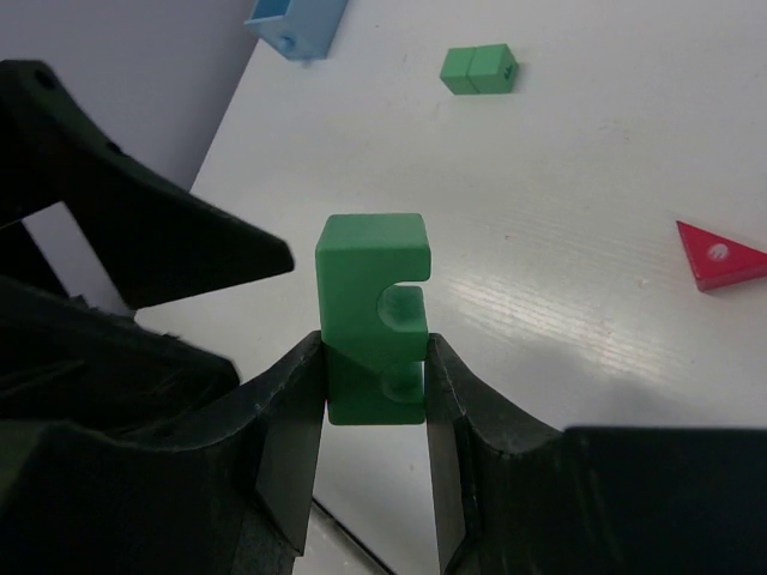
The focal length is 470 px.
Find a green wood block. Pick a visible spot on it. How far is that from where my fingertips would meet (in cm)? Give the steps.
Where the fingertips would meet: at (375, 344), depth ≈ 14.9 cm
Green wood block: at (494, 66), depth ≈ 39.9 cm
Forward = object depth − fingertip depth = 39.9 − 14.9 = 25.0 cm
Right of the fingertips ≈ 9.2 cm
Down from the fingertips ≈ -20.5 cm
Straight-line distance = √(forward² + right² + down²) = √(25.0² + 9.2² + (-20.5)²) = 33.6 cm
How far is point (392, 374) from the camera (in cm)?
13.5
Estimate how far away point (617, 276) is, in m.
0.331
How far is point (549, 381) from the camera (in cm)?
33.9
